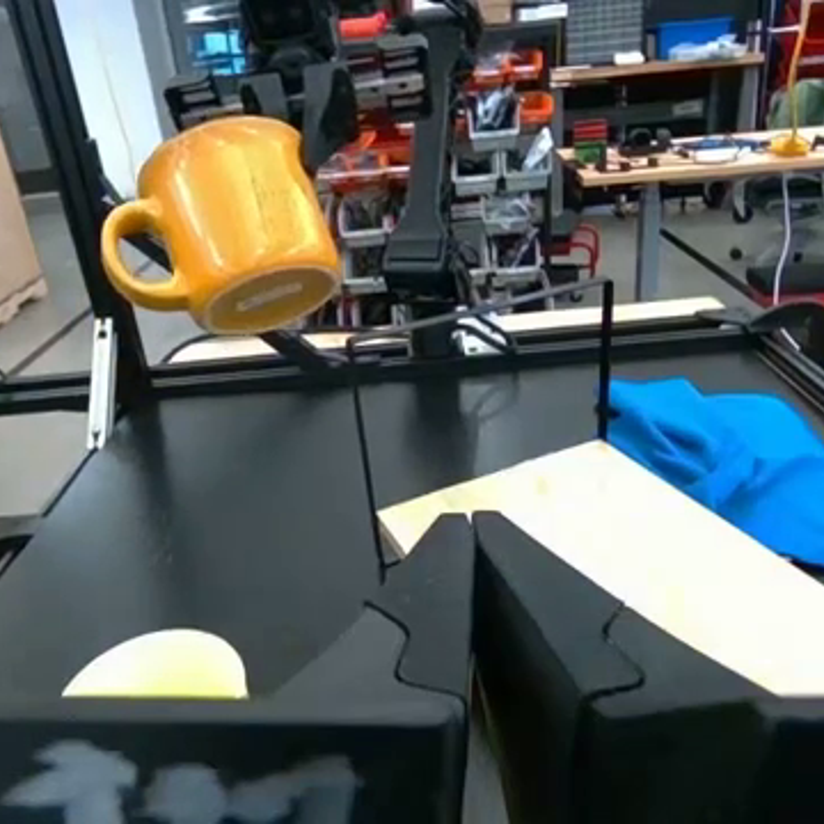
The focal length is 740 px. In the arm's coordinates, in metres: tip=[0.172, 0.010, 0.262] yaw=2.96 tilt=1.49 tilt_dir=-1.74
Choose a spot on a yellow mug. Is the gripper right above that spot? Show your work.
Yellow mug: at (225, 202)
Spot straight below the gripper: below the picture
Gap right in the picture ≈ -0.111 m
Gap up in the picture ≈ 0.337 m
Picture right, in the arm's axes = (cos(yaw), sin(yaw)) = (cos(2.96), sin(2.96)) = (-0.984, 0.181)
Picture up, in the arm's axes = (-sin(yaw), cos(yaw)) = (-0.181, -0.984)
Move = gap right × picture right + gap up × picture up = -0.111 × (-0.984, 0.181) + 0.337 × (-0.181, -0.984) = (0.048, -0.352) m
New position = tip + move = (0.172, 0.010) + (0.048, -0.352) = (0.220, -0.342) m
Distance to move = √(0.048² + (-0.352)²) = 0.355 m
Lined up (within 0.02 m)? 0.355 ≥ 0.02, so no
